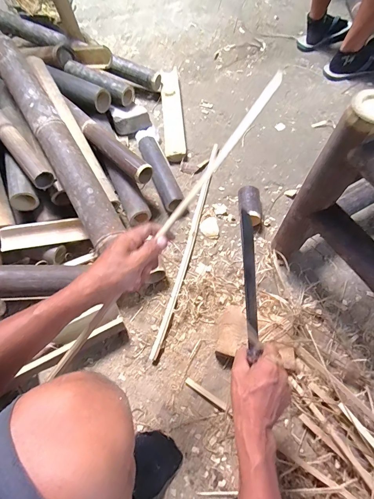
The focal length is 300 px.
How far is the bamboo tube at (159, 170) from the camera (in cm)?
90.8
